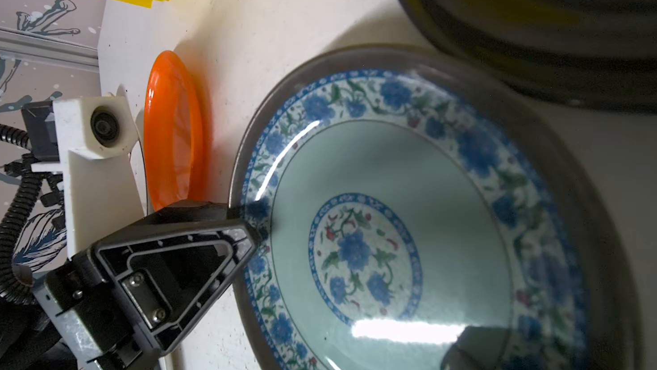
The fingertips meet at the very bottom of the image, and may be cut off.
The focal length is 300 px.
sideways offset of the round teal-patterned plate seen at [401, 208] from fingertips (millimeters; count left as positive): -34
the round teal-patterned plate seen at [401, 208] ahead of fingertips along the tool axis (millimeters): 32
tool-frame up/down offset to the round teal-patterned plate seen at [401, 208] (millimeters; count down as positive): -36
